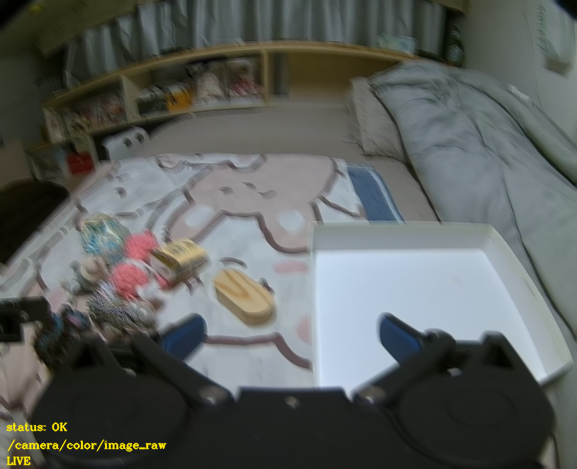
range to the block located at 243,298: 32 centimetres
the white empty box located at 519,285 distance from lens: 29 centimetres
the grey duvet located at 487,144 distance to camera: 50 centimetres
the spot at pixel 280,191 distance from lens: 53 centimetres
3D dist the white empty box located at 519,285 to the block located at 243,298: 40 centimetres
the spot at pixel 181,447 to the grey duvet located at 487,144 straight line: 74 centimetres
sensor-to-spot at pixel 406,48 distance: 87 centimetres
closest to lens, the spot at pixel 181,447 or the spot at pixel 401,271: the spot at pixel 181,447
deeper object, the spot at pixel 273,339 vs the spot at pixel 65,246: the spot at pixel 65,246
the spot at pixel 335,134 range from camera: 87 centimetres
